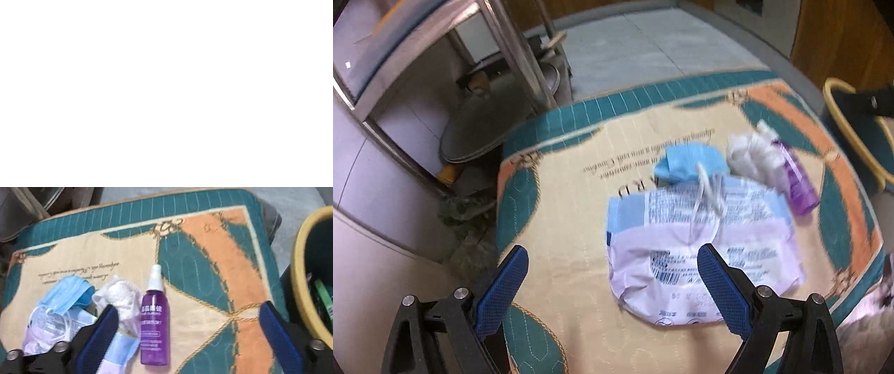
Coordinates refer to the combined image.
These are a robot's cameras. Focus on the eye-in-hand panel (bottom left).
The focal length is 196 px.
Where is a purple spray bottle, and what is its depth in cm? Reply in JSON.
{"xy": [154, 314], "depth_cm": 21.4}
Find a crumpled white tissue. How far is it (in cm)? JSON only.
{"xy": [122, 298], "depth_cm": 21.5}
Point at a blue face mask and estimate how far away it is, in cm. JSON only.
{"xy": [69, 294], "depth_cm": 21.6}
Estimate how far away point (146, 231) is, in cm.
30.2
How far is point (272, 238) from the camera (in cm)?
39.9
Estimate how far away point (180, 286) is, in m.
0.258
